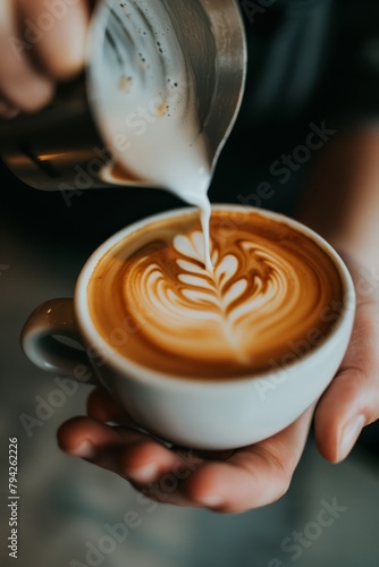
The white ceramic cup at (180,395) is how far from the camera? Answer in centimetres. 30.3
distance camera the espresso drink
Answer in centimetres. 35.0
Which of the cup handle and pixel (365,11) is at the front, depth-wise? cup handle
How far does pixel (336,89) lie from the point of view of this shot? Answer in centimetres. 51.2
